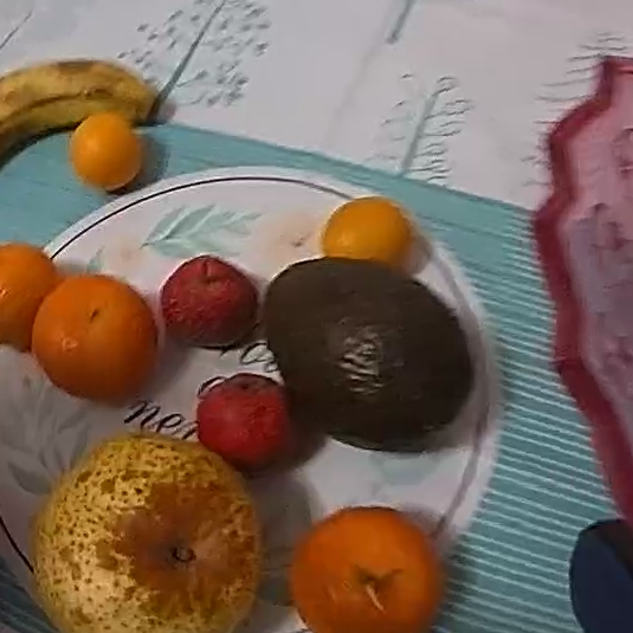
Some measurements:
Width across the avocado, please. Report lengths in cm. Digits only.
6.5
